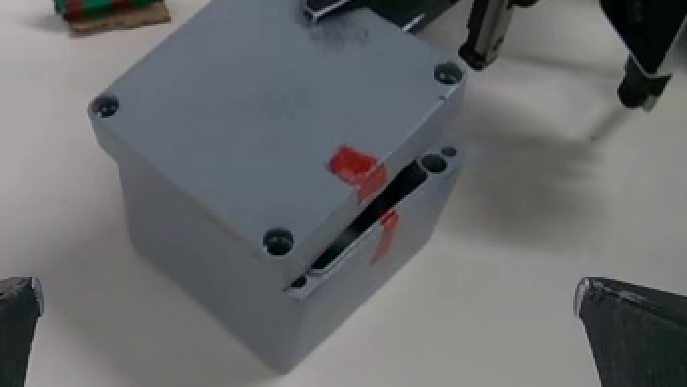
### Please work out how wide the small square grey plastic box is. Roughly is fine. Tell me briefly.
Measured across, the small square grey plastic box comes to 10 cm.

